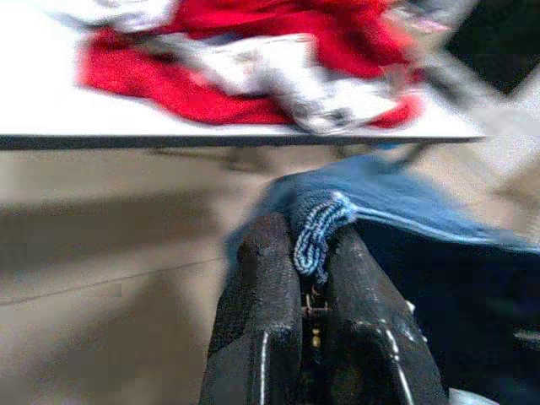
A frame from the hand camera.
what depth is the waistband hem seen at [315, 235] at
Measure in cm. roughly 7 cm
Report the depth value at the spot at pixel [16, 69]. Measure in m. roughly 0.29 m
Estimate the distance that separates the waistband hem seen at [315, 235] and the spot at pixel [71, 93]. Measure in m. roughly 0.31 m
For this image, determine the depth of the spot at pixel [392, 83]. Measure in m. roughly 0.47 m
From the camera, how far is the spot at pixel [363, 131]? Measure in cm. roughly 45 cm
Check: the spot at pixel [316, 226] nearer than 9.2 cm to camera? yes
